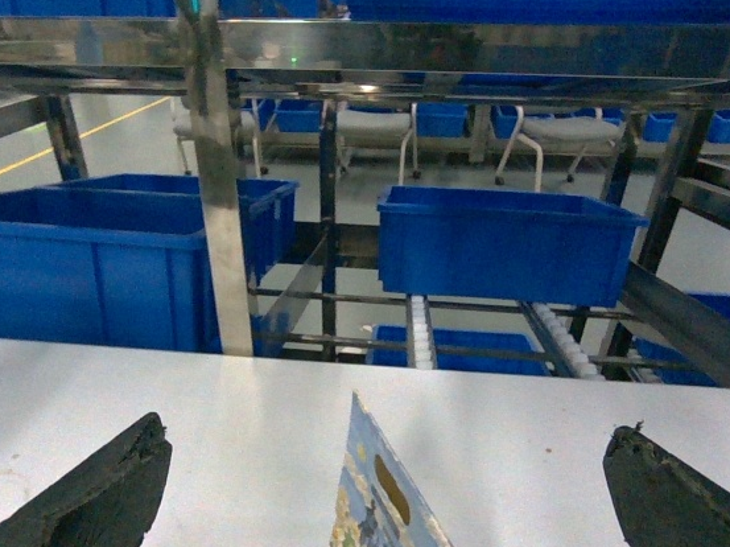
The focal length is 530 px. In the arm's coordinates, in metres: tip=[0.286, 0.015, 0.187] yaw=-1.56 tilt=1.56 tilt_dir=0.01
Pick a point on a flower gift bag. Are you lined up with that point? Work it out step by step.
Flower gift bag: pixel (391, 546)
Spot straight below the gripper: below the image
Offset right in the image ≈ 0.014 m
Offset up in the image ≈ 0.122 m
Image right, in the arm's axes = (cos(yaw), sin(yaw)) = (cos(-1.56), sin(-1.56)) = (0.011, -1.000)
Image up, in the arm's axes = (-sin(yaw), cos(yaw)) = (1.000, 0.011)
Move = offset right × image right + offset up × image up = 0.014 × (0.011, -1.000) + 0.122 × (1.000, 0.011) = (0.122, -0.013) m
New position = tip + move = (0.286, 0.015) + (0.122, -0.013) = (0.408, 0.002) m
Distance to move = √(0.122² + (-0.013)²) = 0.123 m
Lined up (within 0.02 m)? 0.123 ≥ 0.02, so no
